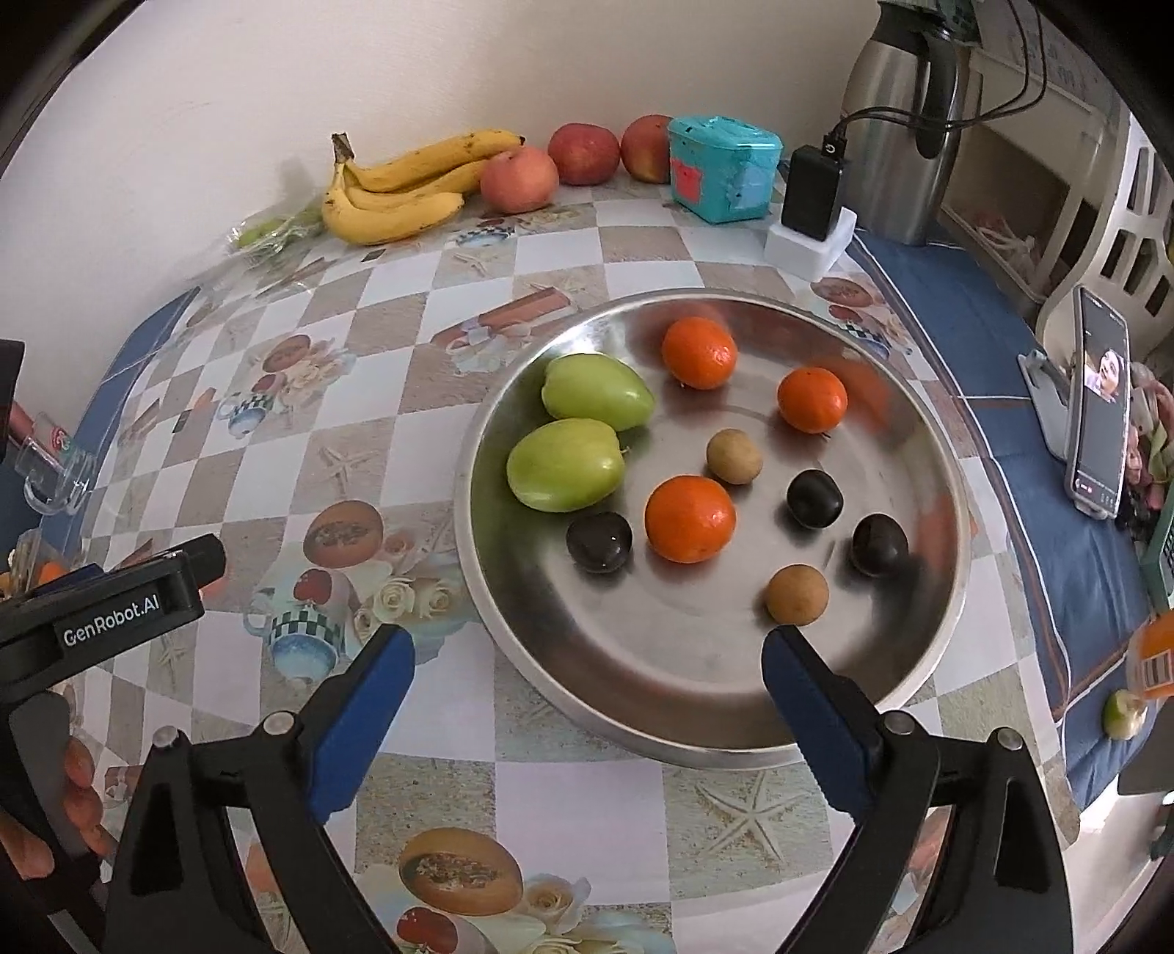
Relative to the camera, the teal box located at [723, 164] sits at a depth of 26 centimetres.
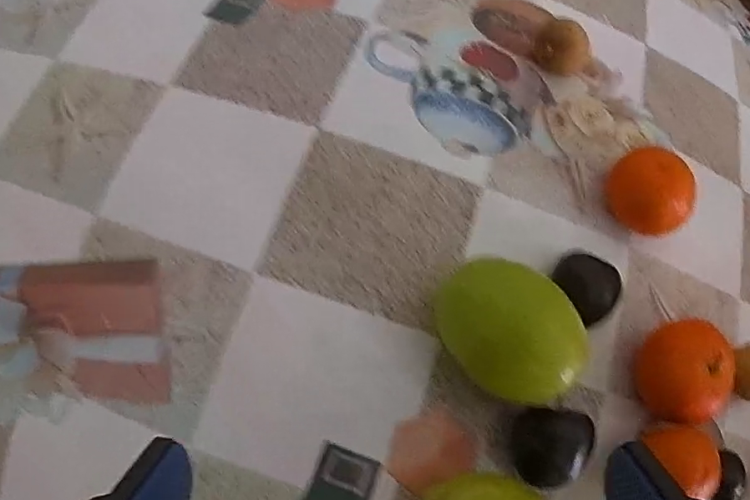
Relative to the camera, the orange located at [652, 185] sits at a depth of 17 centimetres.
